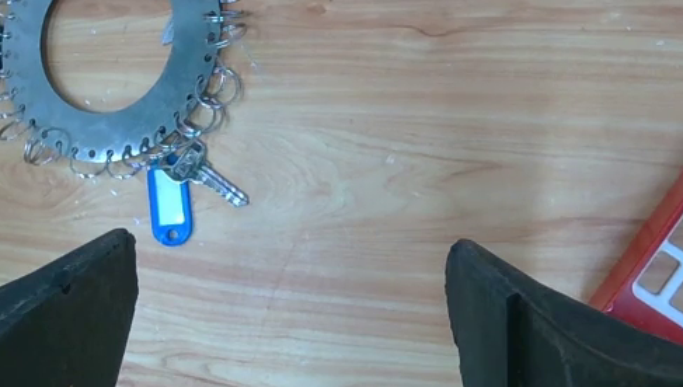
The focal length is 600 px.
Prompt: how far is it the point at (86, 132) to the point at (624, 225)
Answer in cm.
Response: 27.3 centimetres

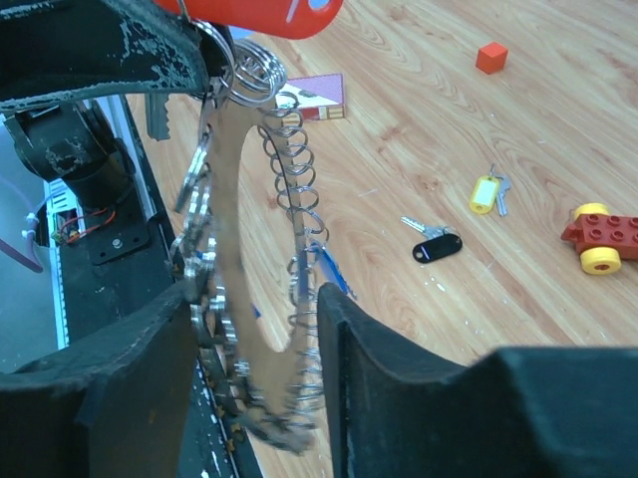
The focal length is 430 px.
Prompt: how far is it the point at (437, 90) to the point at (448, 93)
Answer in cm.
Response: 1.4 centimetres

